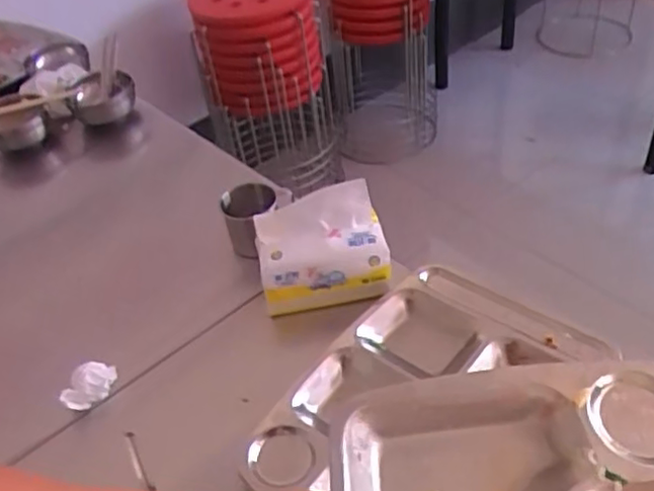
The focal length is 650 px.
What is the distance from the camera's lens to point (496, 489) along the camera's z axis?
41.0 centimetres

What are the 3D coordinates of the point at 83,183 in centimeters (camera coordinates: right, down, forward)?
(-46.1, -11.7, 122.8)

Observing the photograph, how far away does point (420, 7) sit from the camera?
201.3 cm

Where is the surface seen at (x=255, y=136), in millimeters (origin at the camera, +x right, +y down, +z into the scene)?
(-233, -356, 2118)

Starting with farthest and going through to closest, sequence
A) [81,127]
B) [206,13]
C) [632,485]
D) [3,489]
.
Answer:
[206,13], [81,127], [632,485], [3,489]

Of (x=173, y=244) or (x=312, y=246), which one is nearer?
(x=312, y=246)

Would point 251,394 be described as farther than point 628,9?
No

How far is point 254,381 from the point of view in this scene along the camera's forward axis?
0.710 m

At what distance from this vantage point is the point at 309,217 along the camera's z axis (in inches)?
29.90

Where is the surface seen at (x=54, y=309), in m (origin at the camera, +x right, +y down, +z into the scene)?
(-0.527, 0.123, 1.250)

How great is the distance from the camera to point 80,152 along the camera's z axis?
3.918 ft

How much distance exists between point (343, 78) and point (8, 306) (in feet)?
5.173

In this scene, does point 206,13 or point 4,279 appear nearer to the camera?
point 4,279

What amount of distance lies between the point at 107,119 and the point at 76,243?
0.831 ft

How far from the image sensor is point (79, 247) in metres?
1.248

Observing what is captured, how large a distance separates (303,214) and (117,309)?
64.3 centimetres

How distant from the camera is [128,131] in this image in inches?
47.11

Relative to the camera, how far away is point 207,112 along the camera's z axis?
1.978 m

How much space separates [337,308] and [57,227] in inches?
27.85

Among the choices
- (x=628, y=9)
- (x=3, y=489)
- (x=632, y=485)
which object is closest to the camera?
(x=3, y=489)

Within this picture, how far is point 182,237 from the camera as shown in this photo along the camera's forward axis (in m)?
1.224

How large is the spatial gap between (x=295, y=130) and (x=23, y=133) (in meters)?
1.092

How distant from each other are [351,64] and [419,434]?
2134 millimetres
